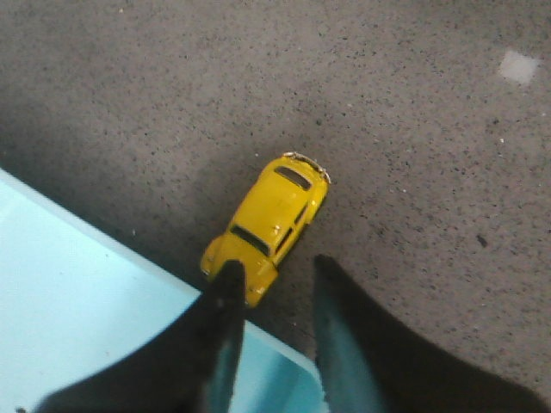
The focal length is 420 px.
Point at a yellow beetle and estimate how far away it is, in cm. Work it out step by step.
Location: (286, 197)
Opposite edges: (240, 205), (293, 243)
Apparent span = √((293 − 240)² + (243 − 205)²) = 65 px
Real span ≈ 4.1 cm
Distance from the camera = focal length × real span / apparent span = 420 × 4.1 / 65 = 26.5 cm
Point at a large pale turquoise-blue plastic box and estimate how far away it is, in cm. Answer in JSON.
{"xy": [83, 300], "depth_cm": 27.9}
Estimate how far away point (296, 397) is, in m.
0.255
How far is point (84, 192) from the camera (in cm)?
30.4
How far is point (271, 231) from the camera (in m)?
0.256
